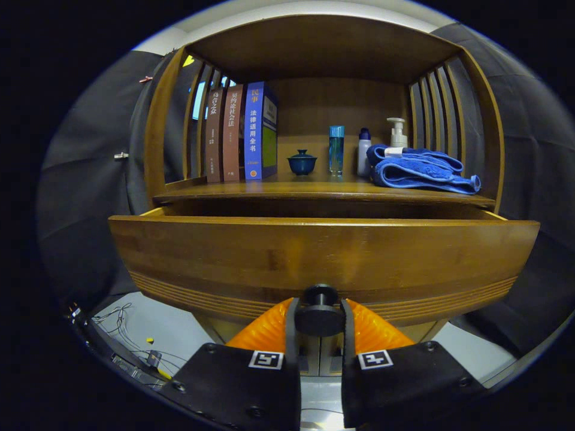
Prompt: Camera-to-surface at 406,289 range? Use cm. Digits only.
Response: 12.9

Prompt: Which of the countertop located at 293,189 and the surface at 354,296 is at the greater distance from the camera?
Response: countertop located at 293,189

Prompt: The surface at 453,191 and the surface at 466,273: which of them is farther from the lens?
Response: surface at 453,191

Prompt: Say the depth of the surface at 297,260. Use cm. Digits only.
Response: 14.2

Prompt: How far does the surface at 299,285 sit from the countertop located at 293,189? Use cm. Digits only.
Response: 14.0

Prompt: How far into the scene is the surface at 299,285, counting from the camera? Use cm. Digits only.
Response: 14.6

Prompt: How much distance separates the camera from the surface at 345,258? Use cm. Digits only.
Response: 13.3

